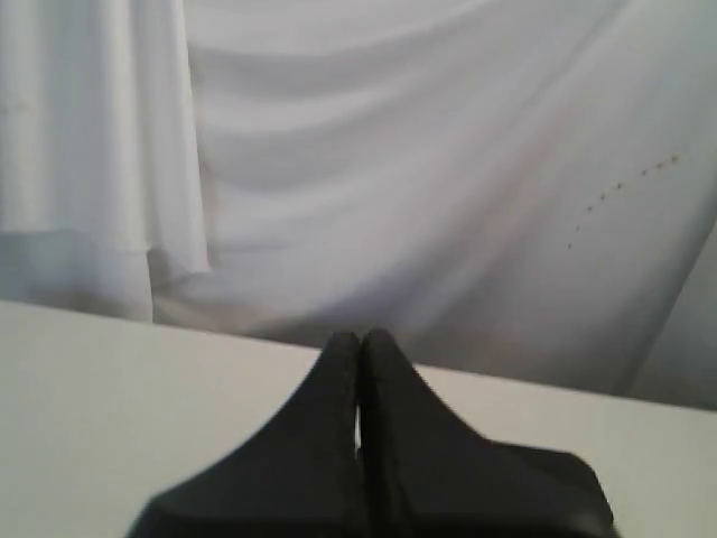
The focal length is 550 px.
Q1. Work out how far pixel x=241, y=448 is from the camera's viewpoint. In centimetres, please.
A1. 7.1 centimetres

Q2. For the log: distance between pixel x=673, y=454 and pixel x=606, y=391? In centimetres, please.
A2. 34.8 centimetres

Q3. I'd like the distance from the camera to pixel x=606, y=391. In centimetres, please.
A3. 97.8 centimetres

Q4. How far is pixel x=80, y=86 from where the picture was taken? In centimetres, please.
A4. 73.0 centimetres

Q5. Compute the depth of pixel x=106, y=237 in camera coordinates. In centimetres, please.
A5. 80.5 centimetres

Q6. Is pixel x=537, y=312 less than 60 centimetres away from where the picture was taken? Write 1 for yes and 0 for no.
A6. 0

